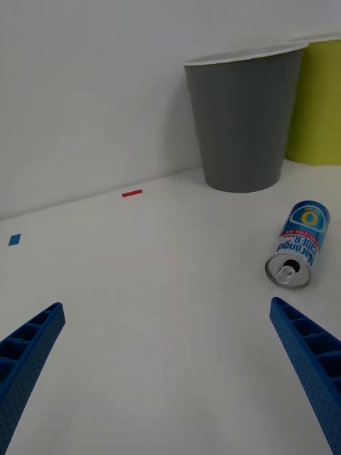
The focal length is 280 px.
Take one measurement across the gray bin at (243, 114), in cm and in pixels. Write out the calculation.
Physical size ≈ 28.2 cm
Opposite edges: (245, 50), (264, 188)
Size in the image = sqrt((264 - 245)^2 + (188 - 50)^2) = 139 px
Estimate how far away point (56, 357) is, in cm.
29.2
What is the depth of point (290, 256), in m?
0.305
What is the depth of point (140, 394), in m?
0.247
